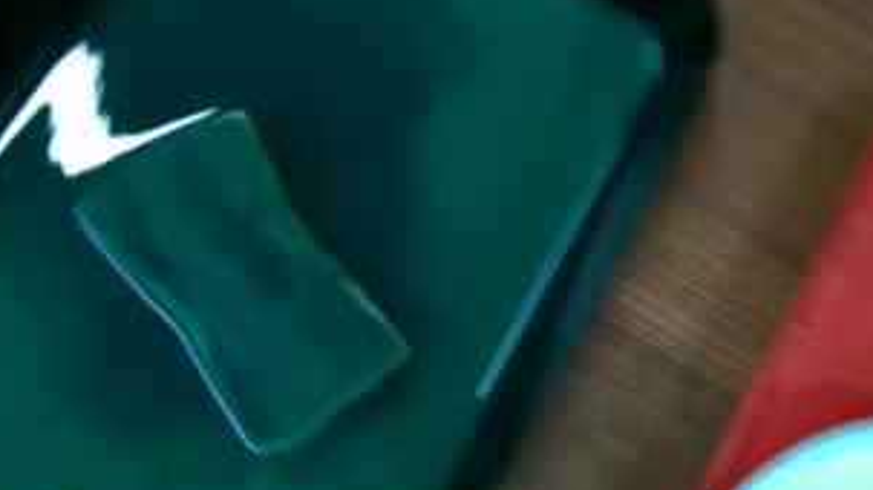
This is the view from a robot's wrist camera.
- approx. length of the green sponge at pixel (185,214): 10.0 cm
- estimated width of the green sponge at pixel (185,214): 4.8 cm
